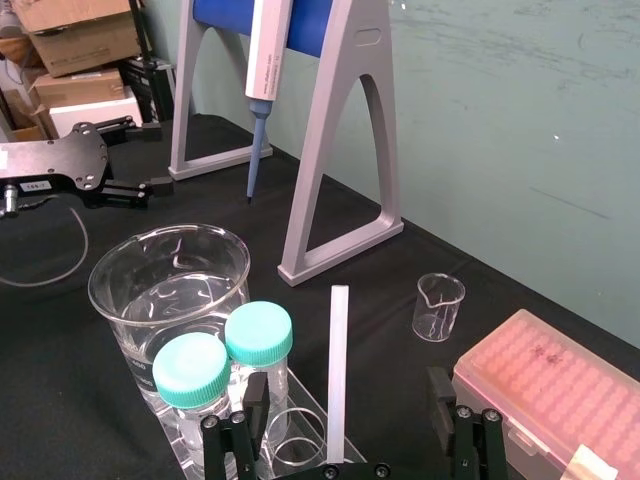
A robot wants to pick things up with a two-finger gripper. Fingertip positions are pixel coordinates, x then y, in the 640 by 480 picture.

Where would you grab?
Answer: [[401, 302], [468, 322]]

